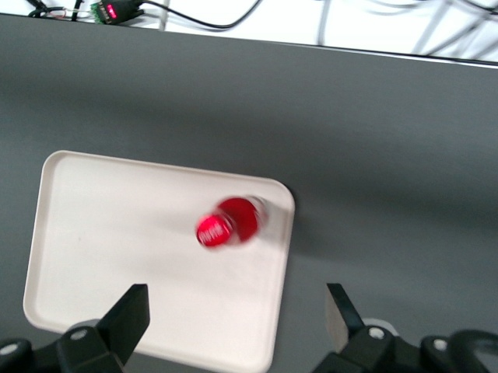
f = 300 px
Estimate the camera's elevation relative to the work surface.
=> About 41.0 centimeters
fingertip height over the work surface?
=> About 25.6 centimeters
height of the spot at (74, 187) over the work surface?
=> About 0.0 centimeters
